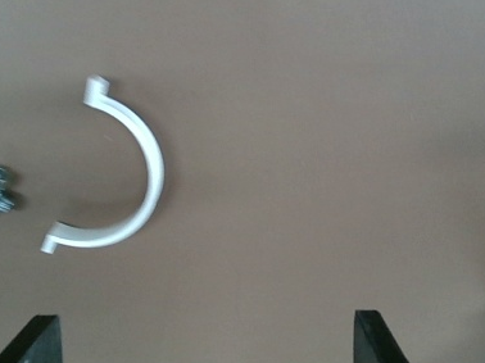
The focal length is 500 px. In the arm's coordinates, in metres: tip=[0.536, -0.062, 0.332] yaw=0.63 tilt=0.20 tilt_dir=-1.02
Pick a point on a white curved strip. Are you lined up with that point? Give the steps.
White curved strip: pixel (64, 234)
Going straight down, the gripper lands at: (236, 99)
Gap right in the picture: about -0.183 m
Gap up in the picture: about -0.139 m
Picture right, in the arm's axes = (cos(yaw), sin(yaw)) = (cos(0.63), sin(0.63)) = (0.808, 0.589)
Picture up, in the arm's axes = (-sin(yaw), cos(yaw)) = (-0.589, 0.808)
Move = gap right * picture right + gap up * picture up = -0.183 * (0.808, 0.589) + (-0.139) * (-0.589, 0.808) = (-0.066, -0.220) m
Goal = tip + move = (0.536, -0.062) + (-0.066, -0.220) = (0.470, -0.282) m
Length of the move = sqrt((-0.066)^2 + (-0.220)^2) = 0.230 m
Lined up (within 0.02 m)? 0.230 >= 0.02, so no
